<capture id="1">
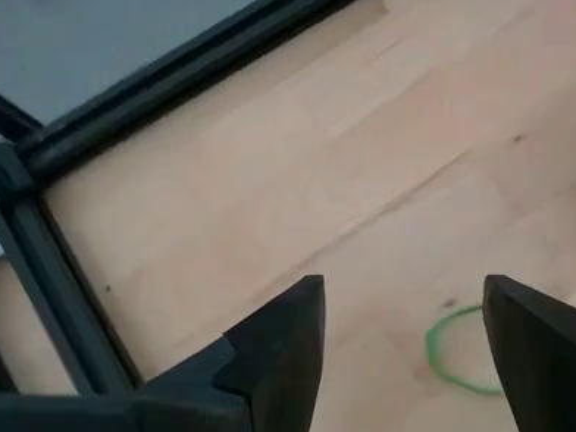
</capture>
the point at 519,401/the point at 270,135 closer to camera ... The point at 519,401.
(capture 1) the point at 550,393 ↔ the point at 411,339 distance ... 16.5 centimetres.
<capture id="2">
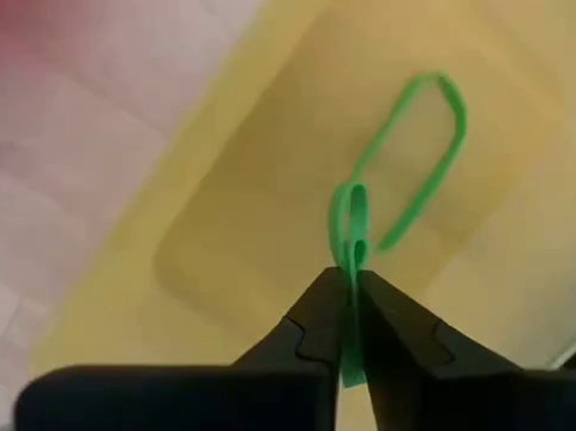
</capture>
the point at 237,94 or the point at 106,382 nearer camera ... The point at 106,382.
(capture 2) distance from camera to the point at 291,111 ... 15.4 centimetres.
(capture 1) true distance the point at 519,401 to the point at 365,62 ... 22.6 centimetres.
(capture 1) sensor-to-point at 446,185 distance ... 24.8 centimetres.
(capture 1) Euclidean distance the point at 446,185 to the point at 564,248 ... 7.0 centimetres.
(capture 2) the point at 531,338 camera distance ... 18.4 centimetres.
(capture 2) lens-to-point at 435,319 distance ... 7.4 centimetres.
